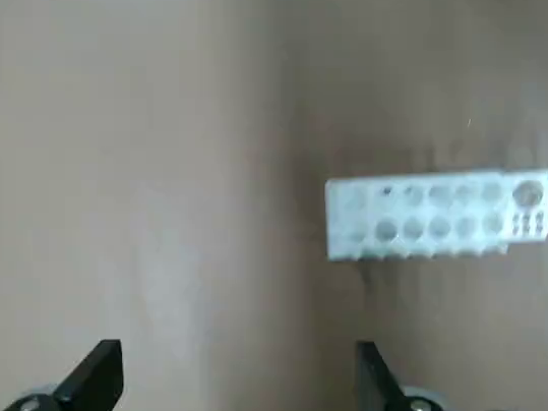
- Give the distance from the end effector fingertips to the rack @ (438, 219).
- 32.2 centimeters
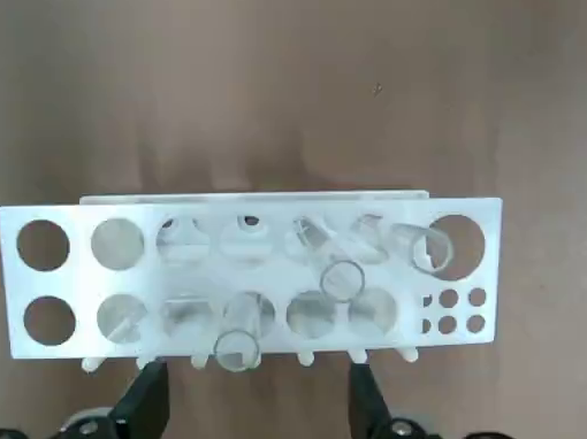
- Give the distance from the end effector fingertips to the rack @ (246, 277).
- 5.1 centimeters
